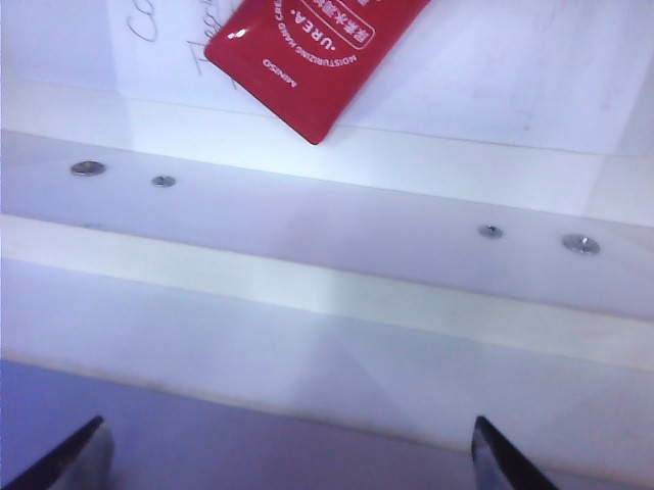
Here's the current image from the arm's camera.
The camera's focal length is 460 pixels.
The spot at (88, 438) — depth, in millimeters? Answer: 84 mm
